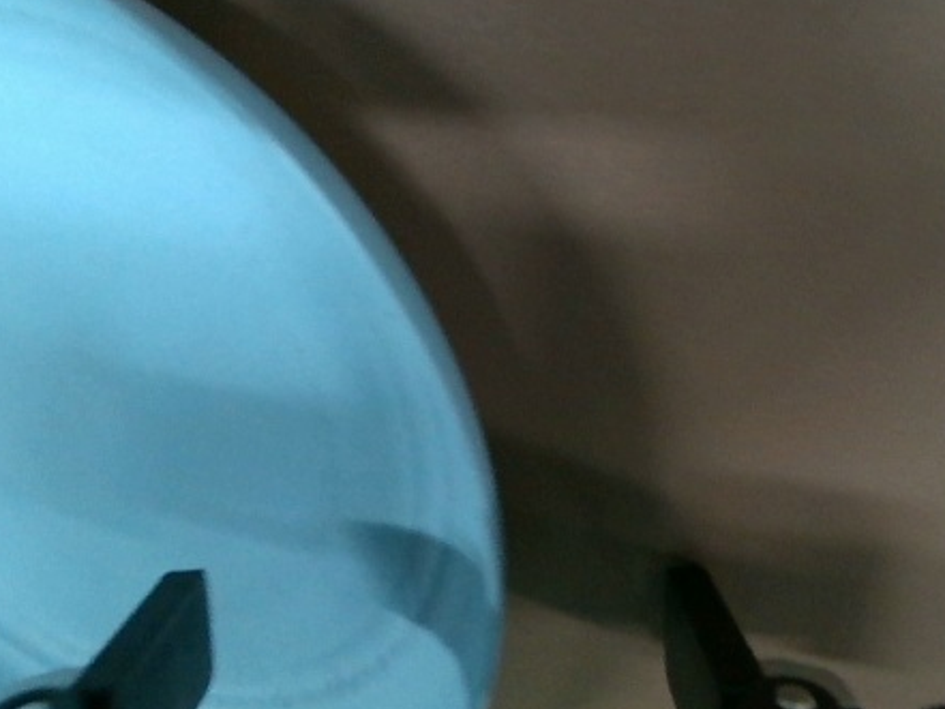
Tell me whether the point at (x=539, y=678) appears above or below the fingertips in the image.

below

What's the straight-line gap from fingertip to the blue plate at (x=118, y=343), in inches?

3.1

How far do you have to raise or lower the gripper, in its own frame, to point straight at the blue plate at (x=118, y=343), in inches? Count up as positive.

1.9

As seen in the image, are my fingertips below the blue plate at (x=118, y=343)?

yes

